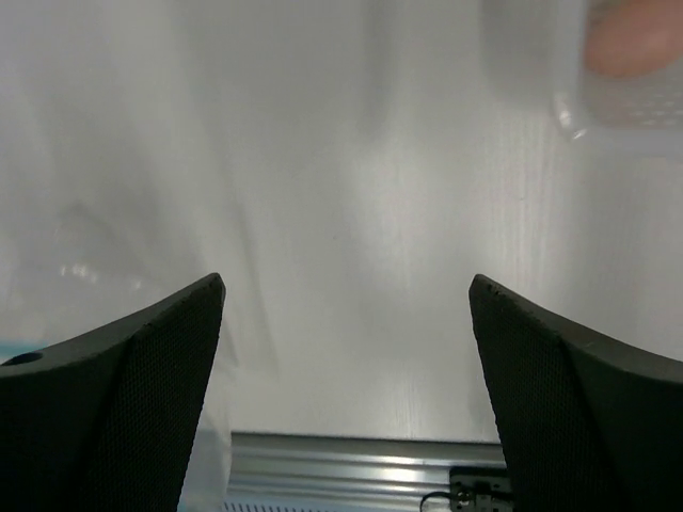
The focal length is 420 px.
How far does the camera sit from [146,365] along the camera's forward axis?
0.088 m

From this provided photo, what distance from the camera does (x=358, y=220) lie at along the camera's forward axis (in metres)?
0.364

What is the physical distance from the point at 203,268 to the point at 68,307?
18.7 cm

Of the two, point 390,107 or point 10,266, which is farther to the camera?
point 10,266

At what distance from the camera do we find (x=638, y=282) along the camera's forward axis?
13.40 inches

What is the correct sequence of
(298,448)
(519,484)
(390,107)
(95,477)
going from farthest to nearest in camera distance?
(298,448), (390,107), (519,484), (95,477)

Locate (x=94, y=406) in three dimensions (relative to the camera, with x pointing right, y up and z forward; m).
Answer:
(-0.043, -0.025, 0.071)

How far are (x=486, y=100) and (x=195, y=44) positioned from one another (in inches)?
9.06

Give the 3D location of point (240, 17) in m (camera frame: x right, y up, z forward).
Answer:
(-0.080, 0.184, 0.314)

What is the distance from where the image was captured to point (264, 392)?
1.524 ft

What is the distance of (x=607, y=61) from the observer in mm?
270

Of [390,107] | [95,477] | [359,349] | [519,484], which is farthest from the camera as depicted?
[359,349]

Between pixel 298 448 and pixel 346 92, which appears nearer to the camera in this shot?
pixel 346 92

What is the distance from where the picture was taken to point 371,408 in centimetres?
44.6

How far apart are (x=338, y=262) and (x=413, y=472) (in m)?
0.269

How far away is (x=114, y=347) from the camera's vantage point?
3.06 inches

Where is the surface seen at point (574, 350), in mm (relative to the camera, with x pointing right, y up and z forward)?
(42, -17, 77)

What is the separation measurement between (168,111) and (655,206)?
400 mm

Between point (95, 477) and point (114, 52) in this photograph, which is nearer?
point (95, 477)

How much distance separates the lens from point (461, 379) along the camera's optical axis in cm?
41.1

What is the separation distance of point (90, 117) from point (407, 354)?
0.365 metres

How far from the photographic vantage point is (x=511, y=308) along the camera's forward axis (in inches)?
4.13

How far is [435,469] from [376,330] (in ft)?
0.631
